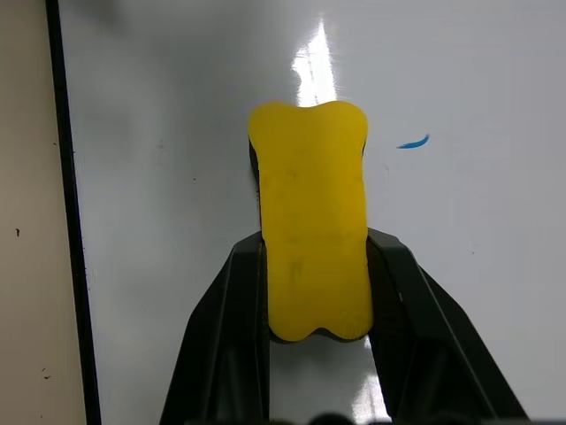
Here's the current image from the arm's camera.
- What's your best estimate of how long the yellow eraser at (309, 204) is, in m? Return JSON.
- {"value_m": 0.059}
- What's the camera depth reading for the yellow eraser at (309, 204), in m? Return JSON.
- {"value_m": 0.090}
- Grasp planning: width of the yellow eraser at (309, 204), in m? Return JSON.
- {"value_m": 0.027}
